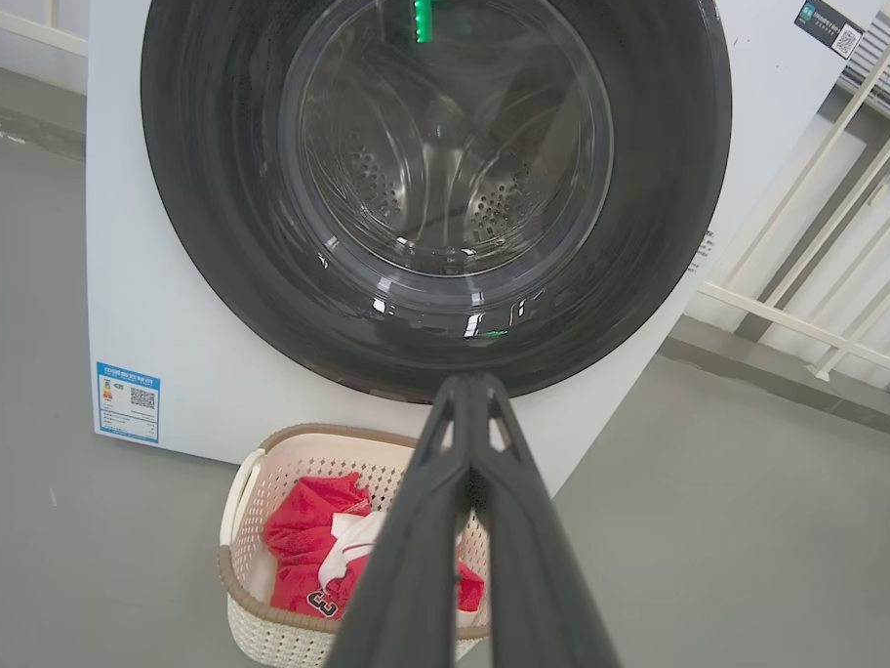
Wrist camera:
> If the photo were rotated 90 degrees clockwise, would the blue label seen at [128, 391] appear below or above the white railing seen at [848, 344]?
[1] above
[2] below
1
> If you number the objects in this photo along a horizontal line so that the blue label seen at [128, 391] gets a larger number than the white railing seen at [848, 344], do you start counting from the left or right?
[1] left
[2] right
2
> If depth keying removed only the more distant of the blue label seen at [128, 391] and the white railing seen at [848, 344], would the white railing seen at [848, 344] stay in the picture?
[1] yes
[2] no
2
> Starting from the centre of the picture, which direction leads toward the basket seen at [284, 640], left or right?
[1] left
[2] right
1
